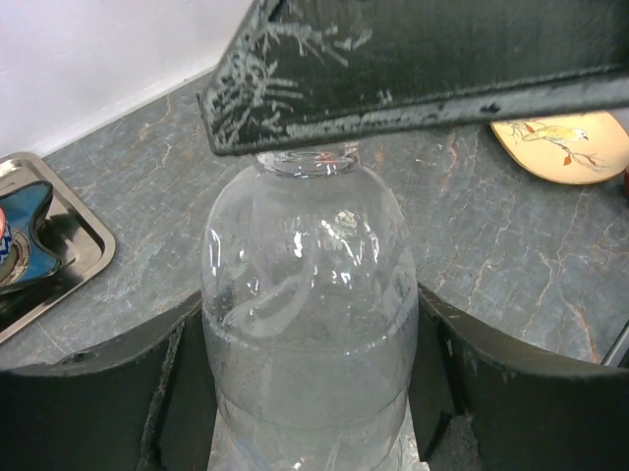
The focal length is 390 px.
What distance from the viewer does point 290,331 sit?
3.39 inches

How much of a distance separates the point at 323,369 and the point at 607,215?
583 millimetres

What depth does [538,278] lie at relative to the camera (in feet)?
1.53

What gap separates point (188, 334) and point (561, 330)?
1.515 feet

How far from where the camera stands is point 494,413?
0.07m

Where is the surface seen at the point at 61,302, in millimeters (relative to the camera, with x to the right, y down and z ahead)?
(-298, 76, 438)

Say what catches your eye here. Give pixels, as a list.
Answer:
- clear bottle (310, 285)

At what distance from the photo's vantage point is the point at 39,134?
56.1 centimetres

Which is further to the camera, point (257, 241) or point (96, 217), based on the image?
point (96, 217)

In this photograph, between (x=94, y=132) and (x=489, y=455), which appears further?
(x=94, y=132)

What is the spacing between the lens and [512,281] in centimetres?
46.3

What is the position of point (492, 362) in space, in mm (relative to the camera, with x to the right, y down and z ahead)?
(32, 24, 72)

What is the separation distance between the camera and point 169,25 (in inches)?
23.57

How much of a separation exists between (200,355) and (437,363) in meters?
0.06

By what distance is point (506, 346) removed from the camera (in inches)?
3.25

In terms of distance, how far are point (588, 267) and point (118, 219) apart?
0.60 metres

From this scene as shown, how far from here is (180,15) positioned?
602 millimetres

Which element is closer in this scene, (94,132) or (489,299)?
(489,299)
